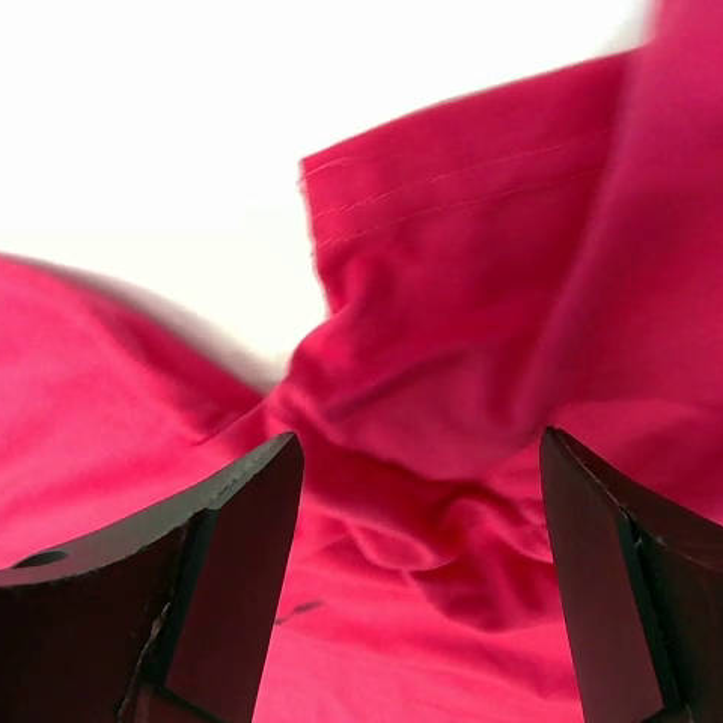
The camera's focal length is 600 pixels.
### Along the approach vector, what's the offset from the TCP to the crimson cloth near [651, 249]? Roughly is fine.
roughly 19 millimeters

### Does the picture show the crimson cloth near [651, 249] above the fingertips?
yes

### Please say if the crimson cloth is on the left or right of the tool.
right

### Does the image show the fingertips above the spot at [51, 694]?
yes

